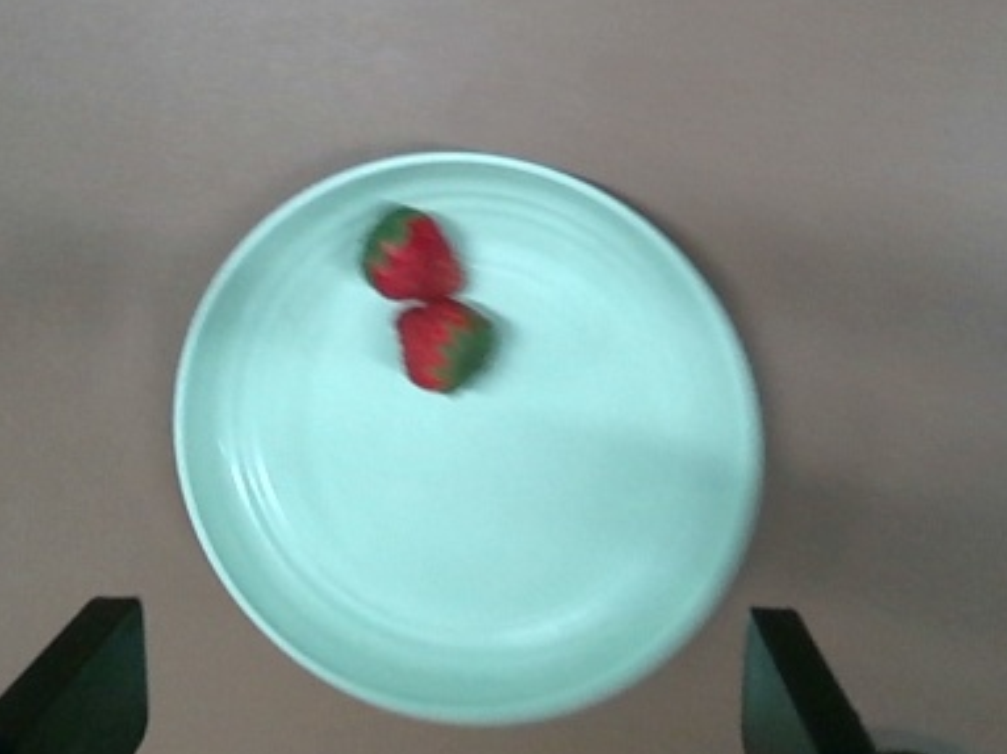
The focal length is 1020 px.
Query: Scanned at equal distance, which of the plate at (x=492, y=550) or the red strawberry at (x=445, y=340) would fill fewer pixels of a time-of-flight sensor's image?
(1) the red strawberry (2) the plate
Result: 1
Query: In a smallest-to-largest lineup, would putting the plate at (x=492, y=550) before the red strawberry at (x=445, y=340) be a mistake?
(1) no (2) yes
Result: 2
